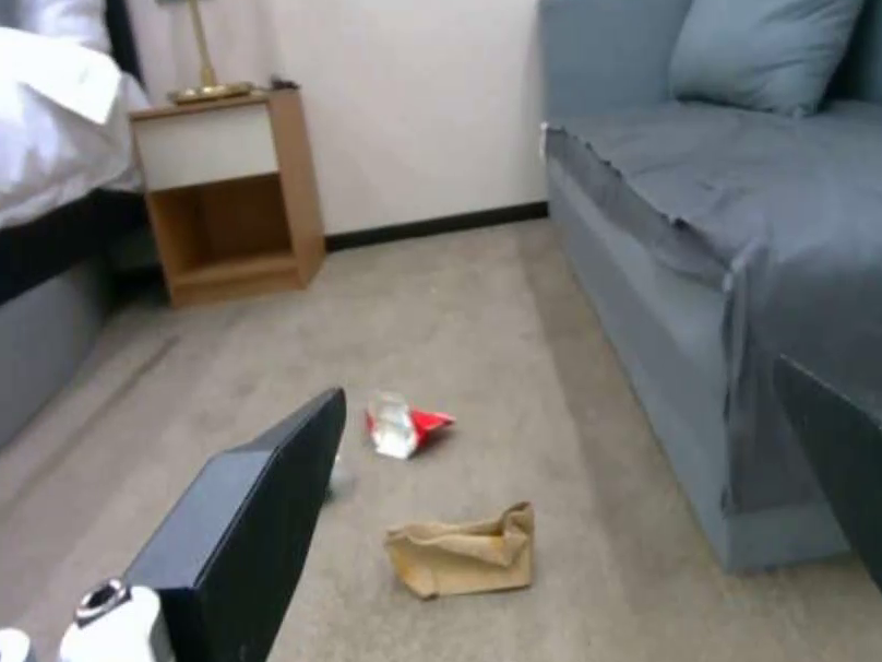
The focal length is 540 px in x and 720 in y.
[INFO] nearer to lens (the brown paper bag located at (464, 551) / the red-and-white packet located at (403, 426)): the brown paper bag
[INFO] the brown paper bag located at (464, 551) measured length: 17 centimetres
